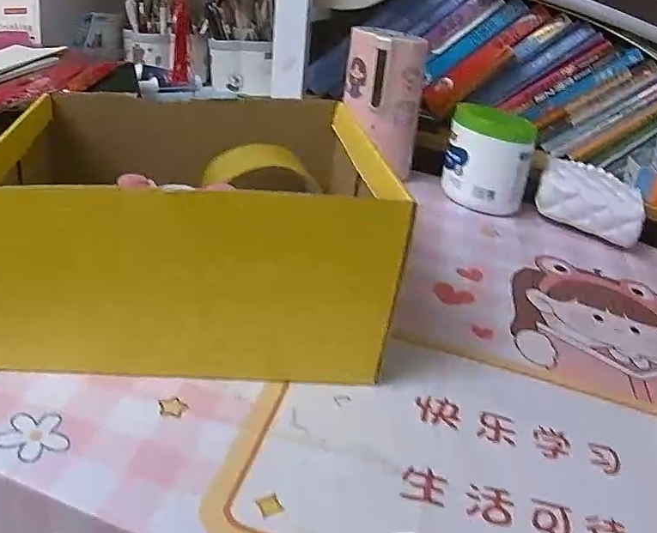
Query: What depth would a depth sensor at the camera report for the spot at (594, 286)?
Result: 0.588 m.
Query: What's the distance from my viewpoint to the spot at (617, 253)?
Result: 0.678 m.
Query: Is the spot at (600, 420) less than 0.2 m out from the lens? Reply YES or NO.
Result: NO.
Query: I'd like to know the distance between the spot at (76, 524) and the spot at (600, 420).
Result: 0.337 m.
